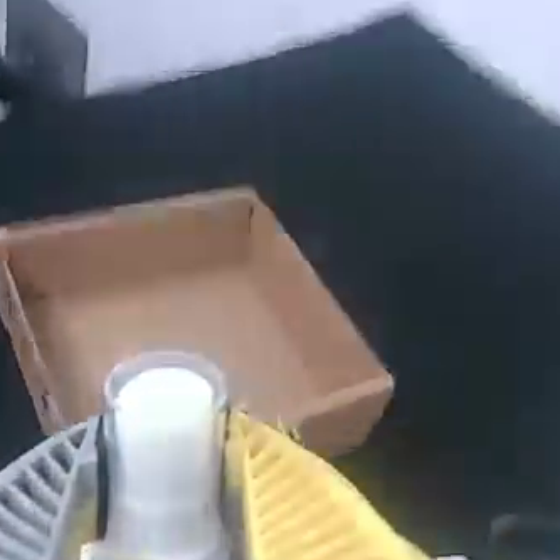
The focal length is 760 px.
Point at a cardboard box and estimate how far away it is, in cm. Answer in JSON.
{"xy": [200, 273], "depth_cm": 47.9}
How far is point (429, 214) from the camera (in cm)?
57.4
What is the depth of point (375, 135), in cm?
64.0
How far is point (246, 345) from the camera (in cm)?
45.5
